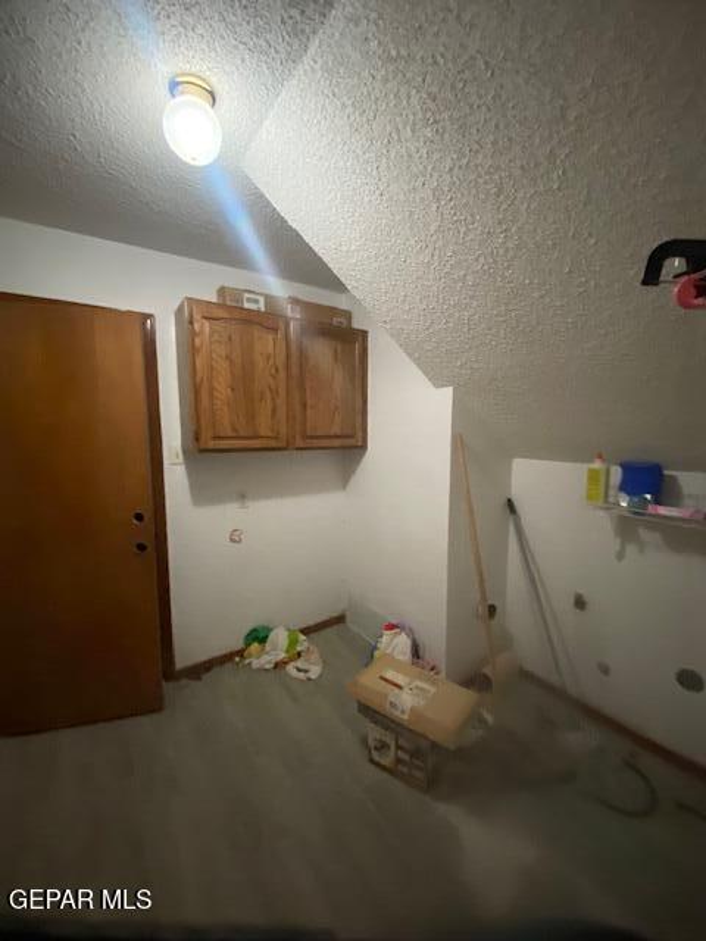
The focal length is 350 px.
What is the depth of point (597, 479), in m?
1.523
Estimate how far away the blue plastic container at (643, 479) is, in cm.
138.7
